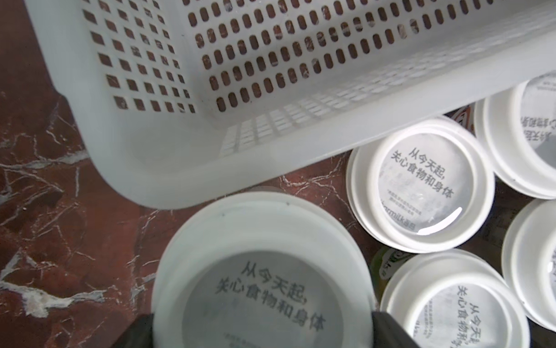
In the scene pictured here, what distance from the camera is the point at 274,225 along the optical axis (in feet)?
0.287

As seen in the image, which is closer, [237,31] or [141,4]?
[141,4]

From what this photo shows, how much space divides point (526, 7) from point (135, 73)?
0.894ft

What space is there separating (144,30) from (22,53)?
0.125 meters

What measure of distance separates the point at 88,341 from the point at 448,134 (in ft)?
0.946

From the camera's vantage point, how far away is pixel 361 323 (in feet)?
0.294

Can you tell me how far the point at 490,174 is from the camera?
15.8 centimetres

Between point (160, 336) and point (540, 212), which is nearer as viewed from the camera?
point (160, 336)

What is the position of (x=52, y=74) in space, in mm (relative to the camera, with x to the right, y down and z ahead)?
(-98, -41, 125)

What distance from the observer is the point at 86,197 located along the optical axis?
23.5 centimetres

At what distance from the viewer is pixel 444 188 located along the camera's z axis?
0.172 meters

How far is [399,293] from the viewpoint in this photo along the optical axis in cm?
17.0

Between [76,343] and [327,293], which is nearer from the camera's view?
[327,293]

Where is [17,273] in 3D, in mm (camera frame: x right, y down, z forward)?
(-208, 73, 237)

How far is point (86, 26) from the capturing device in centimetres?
13.7

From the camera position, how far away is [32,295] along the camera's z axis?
239 mm

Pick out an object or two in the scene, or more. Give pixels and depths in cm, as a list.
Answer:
- perforated white plastic basket [128,163]: 13.2 cm

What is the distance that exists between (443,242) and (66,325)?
0.900ft
